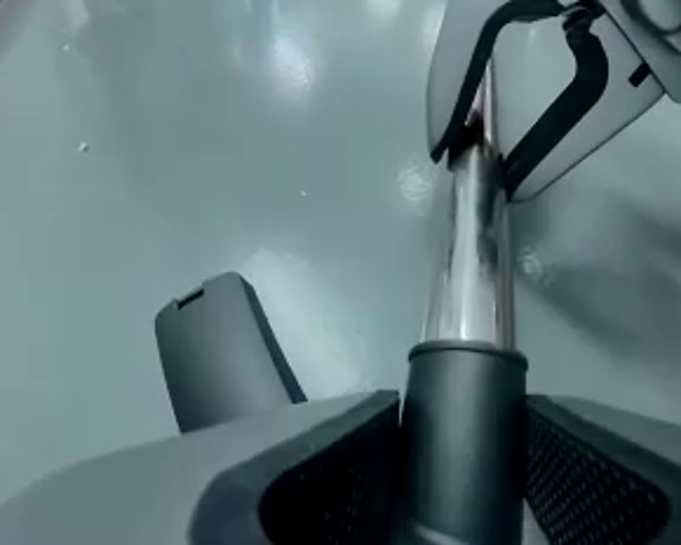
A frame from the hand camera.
<question>Find the distance between the spot at pixel x=452, y=8 and the camera. Use centimeters. Number only.</question>
<answer>12.3</answer>
<question>How far is the spot at pixel x=588, y=513 from where the picture was taken in centimeters? Number only.</question>
<answer>5.5</answer>
<question>So how far away from us is the long chrome metal vacuum wand at x=466, y=250 in this picture in centimeters? Number only.</question>
<answer>11.8</answer>
